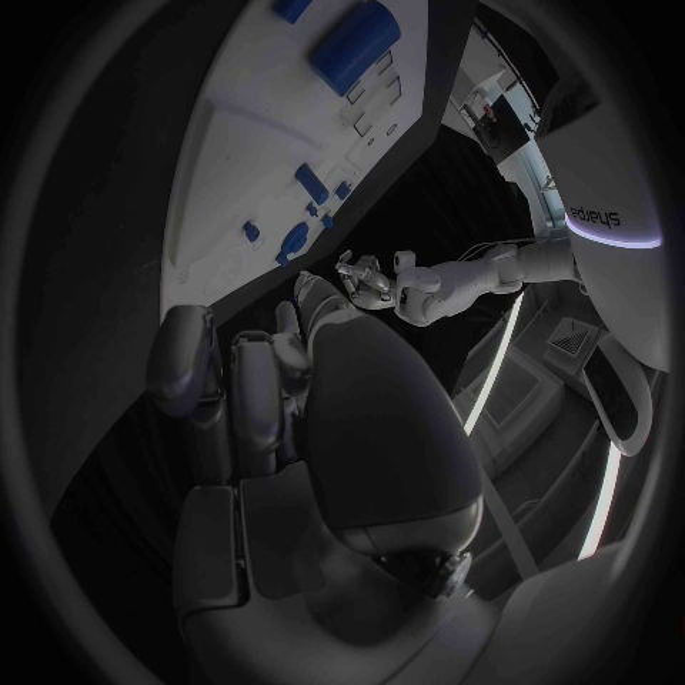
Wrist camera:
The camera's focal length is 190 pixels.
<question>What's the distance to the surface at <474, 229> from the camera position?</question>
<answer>approx. 101 cm</answer>
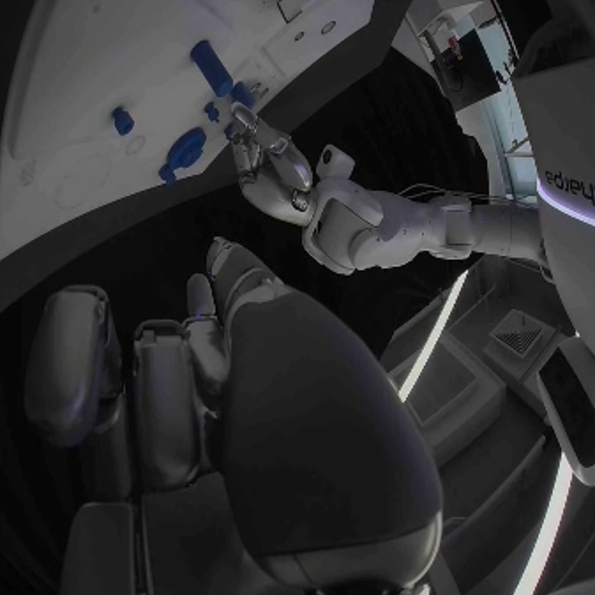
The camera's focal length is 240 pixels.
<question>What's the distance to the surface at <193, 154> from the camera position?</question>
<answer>approx. 30 cm</answer>
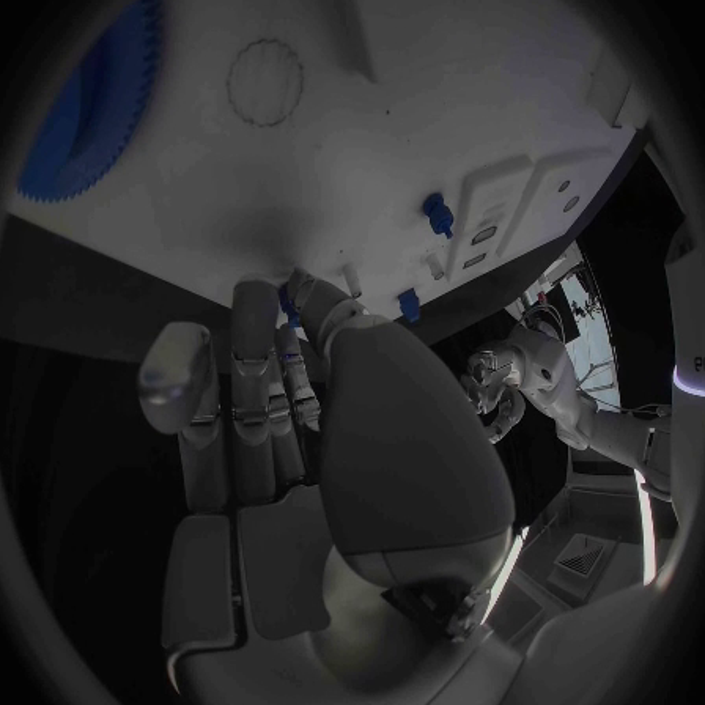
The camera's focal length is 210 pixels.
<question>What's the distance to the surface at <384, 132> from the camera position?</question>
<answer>approx. 7 cm</answer>
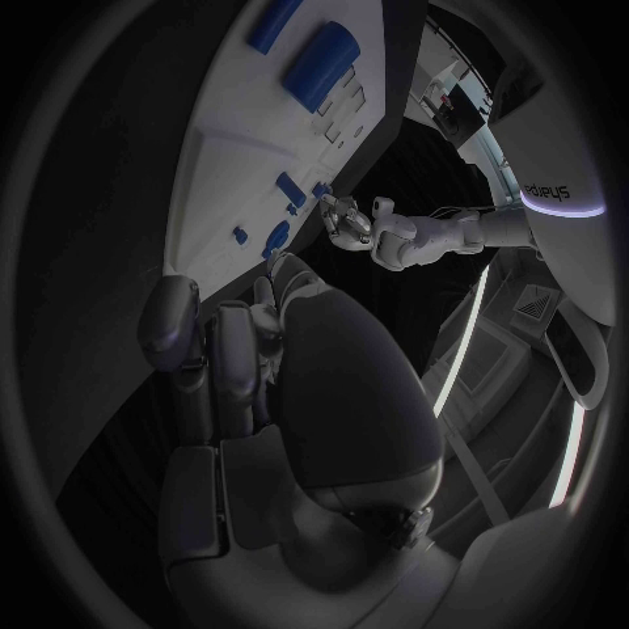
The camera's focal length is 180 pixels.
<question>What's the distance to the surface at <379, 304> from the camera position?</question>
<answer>approx. 104 cm</answer>
